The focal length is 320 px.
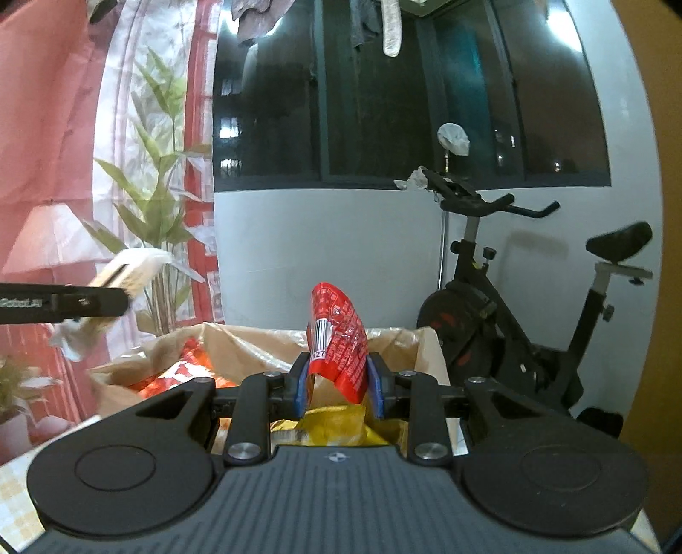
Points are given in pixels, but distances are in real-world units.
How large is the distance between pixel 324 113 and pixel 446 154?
2.296 feet

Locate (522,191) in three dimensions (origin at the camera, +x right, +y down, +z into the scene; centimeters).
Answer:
(79.1, -38.6, 115.3)

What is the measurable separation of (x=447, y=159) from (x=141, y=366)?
170.3cm

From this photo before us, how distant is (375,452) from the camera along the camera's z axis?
57mm

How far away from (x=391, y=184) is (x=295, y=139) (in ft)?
1.723

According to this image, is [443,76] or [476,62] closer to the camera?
[476,62]

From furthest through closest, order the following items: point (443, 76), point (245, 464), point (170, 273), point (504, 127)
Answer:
point (443, 76) → point (504, 127) → point (170, 273) → point (245, 464)

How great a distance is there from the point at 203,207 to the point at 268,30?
2.088 ft

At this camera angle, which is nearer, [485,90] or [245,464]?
[245,464]

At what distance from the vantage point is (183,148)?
709mm

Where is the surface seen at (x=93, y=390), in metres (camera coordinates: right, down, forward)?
(-0.215, 0.096, 0.206)

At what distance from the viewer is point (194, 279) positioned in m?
0.782

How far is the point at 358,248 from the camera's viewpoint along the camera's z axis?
1.392 metres

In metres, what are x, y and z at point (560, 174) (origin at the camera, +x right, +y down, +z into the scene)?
(0.925, -0.449, 1.021)

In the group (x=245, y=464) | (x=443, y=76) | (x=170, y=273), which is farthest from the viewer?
(x=443, y=76)

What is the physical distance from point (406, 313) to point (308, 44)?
148.0 centimetres

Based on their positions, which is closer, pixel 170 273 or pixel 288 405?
pixel 288 405

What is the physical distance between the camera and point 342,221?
4.417 ft

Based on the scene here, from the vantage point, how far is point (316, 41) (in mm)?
1261

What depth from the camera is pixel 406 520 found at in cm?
3.8

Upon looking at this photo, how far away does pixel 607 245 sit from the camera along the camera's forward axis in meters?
0.642

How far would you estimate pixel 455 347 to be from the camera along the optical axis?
125.4 centimetres

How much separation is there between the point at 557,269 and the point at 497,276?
1.086ft
